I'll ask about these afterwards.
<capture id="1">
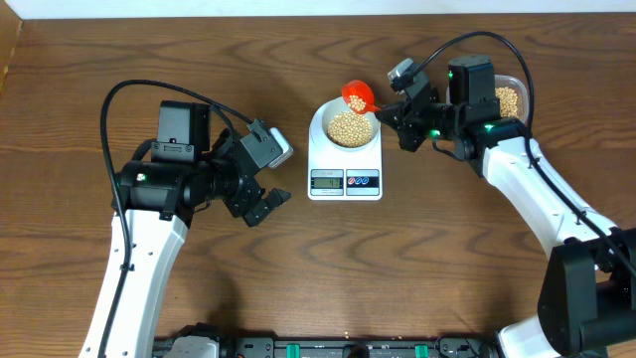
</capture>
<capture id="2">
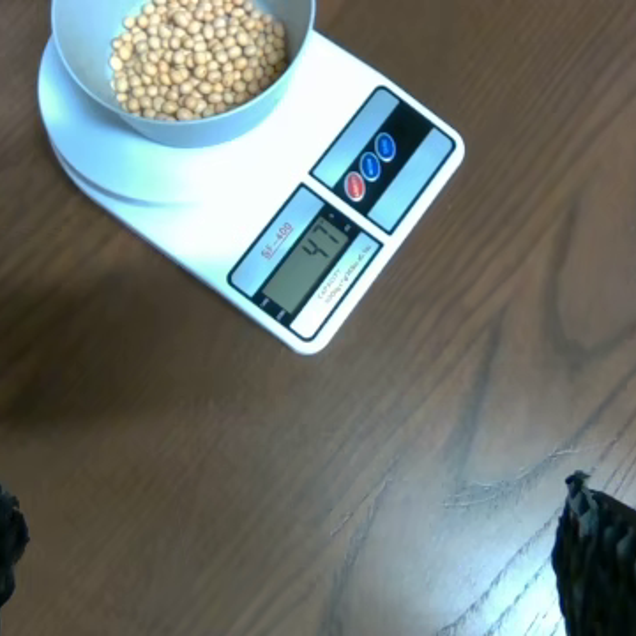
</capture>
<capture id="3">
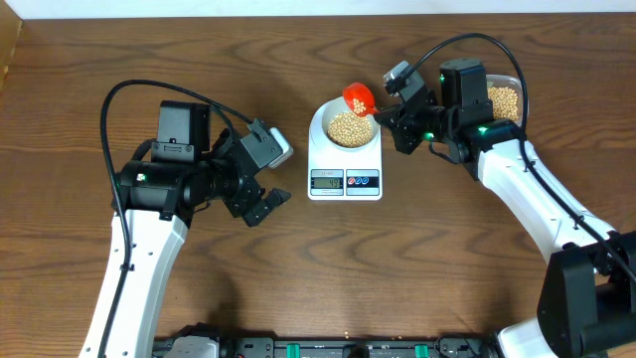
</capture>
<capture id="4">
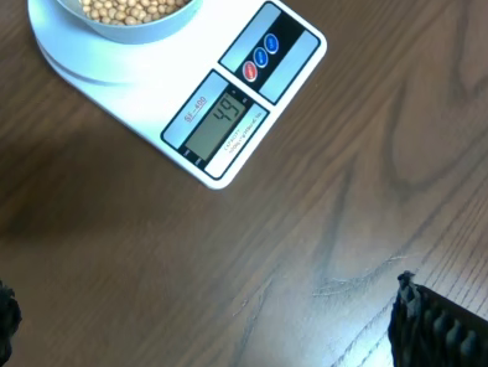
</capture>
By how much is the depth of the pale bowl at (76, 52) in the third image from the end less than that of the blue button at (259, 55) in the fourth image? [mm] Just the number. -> 48
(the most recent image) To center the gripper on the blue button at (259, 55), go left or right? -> right
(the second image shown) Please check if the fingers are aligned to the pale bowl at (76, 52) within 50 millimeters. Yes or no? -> no
